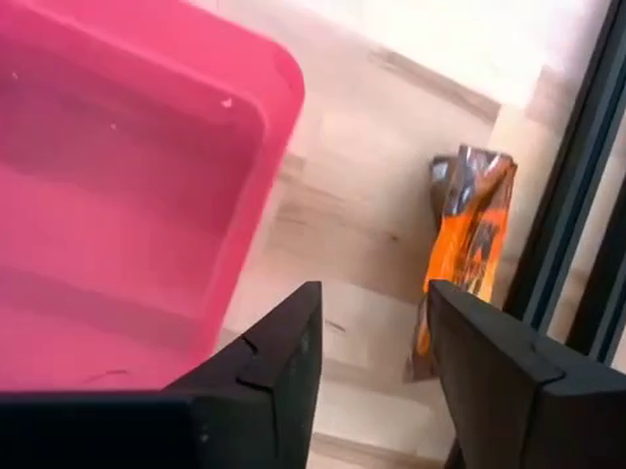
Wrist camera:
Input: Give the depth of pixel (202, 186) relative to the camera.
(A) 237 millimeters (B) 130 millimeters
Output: A
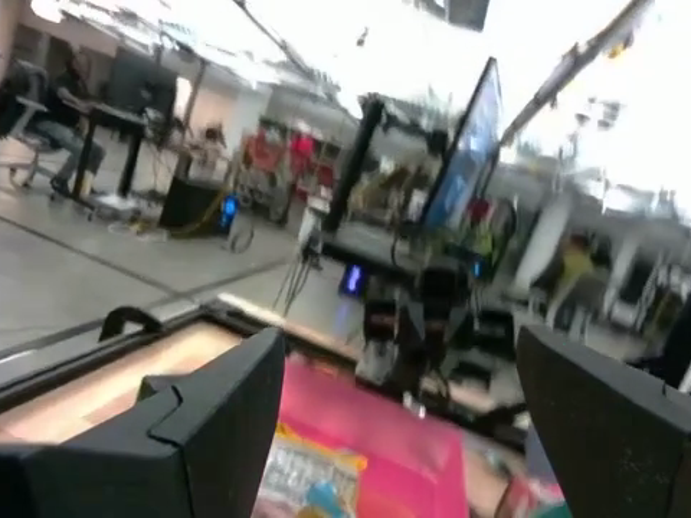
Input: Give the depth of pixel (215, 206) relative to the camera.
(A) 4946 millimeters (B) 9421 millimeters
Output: A
